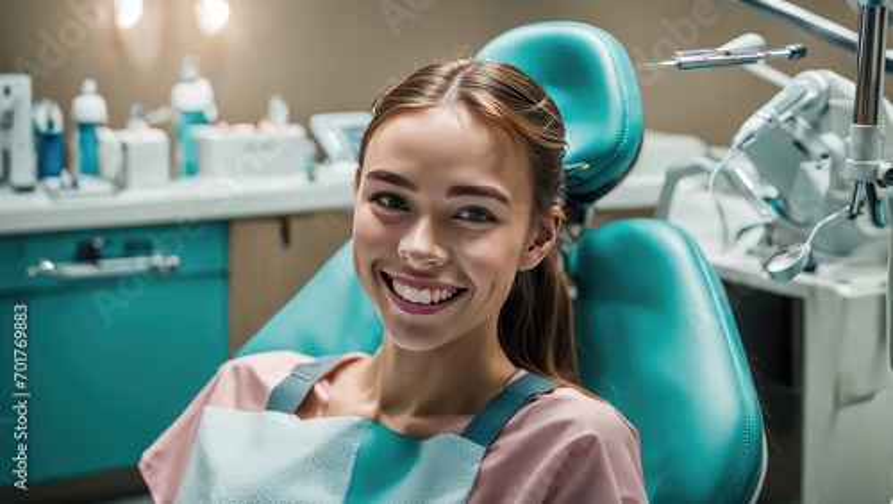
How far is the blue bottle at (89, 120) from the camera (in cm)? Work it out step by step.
Opposite edges: (86, 78), (95, 174)
True span ≈ 23.7 cm
Span in the image = √((95 - 86)² + (174 - 78)²) = 96 px
Focal length ≈ 1250 px
Distance from the camera = focal length · true span / span in the image = 1250 · 23.7 / 96 = 308.6 cm
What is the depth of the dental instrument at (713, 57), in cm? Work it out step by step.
Opposite edges: (641, 63), (807, 51)
True span ≈ 23.1 cm
Span in the image = √((807 - 641)² + (63 - 51)²) = 166 px
Distance from the camera = focal length · true span / span in the image = 1250 · 23.1 / 166 = 173.9 cm
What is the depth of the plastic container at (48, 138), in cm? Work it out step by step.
Opposite edges: (46, 98), (53, 176)
True span ≈ 18.8 cm
Span in the image = √((53 - 46)² + (176 - 98)²) = 78 px
Distance from the camera = focal length · true span / span in the image = 1250 · 18.8 / 78 = 301.3 cm
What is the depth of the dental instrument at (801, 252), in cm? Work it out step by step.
Opposite edges: (764, 269), (849, 208)
True span ≈ 13.8 cm
Span in the image = √((849 - 764)² + (269 - 208)²) = 105 px
Distance from the camera = focal length · true span / span in the image = 1250 · 13.8 / 105 = 164.3 cm
